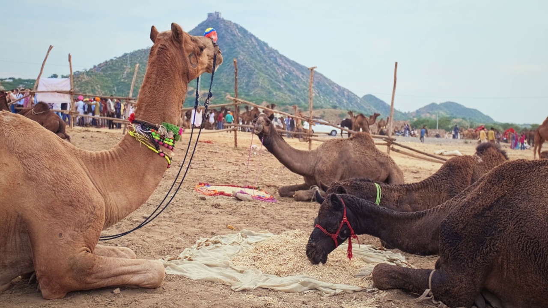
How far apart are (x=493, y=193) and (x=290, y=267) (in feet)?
7.50

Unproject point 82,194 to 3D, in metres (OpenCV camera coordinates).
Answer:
(-1.51, 0.32, 3.79)

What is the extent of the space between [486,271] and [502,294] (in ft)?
0.82

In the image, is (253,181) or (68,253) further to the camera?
(253,181)

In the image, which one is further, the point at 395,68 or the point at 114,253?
the point at 395,68

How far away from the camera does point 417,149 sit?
2862cm

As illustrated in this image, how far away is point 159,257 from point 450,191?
152 inches

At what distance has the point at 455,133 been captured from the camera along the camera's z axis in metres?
56.9

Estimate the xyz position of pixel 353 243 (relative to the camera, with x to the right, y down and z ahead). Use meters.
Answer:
(1.14, 1.27, 6.84)

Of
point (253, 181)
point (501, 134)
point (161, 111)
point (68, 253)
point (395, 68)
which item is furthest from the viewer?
point (501, 134)

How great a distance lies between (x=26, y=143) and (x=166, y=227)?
10.5 feet

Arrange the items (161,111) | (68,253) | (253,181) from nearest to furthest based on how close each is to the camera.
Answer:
(68,253) → (161,111) → (253,181)

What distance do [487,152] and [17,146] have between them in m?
6.13

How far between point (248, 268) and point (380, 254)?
191cm

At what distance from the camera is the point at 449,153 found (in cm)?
2484

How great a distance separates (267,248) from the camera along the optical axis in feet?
19.4

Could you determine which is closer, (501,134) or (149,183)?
(149,183)

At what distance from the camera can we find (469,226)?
417cm

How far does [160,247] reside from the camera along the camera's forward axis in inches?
231

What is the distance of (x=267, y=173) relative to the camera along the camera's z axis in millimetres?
12891

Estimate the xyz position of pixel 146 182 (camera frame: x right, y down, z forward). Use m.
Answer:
(-1.11, 0.25, 4.18)

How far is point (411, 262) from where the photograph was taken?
19.9 ft

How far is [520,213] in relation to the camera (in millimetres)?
4000
